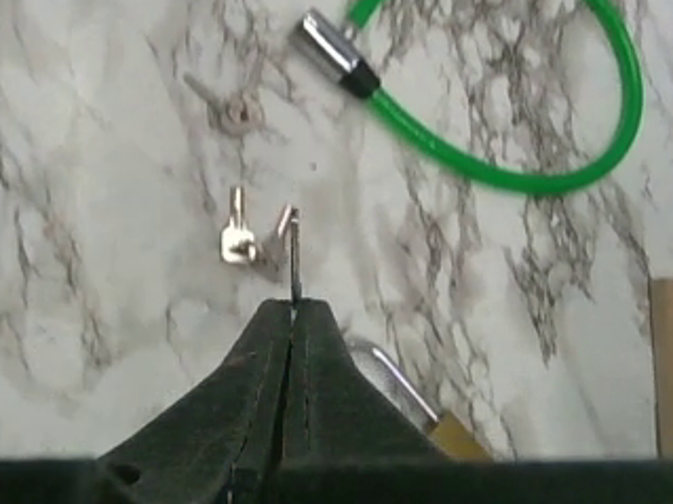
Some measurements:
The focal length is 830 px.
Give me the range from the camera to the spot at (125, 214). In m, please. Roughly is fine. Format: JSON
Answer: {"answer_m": 0.41}
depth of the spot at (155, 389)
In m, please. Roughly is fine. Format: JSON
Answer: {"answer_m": 0.40}
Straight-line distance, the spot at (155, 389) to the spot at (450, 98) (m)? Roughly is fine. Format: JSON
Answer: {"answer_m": 0.25}
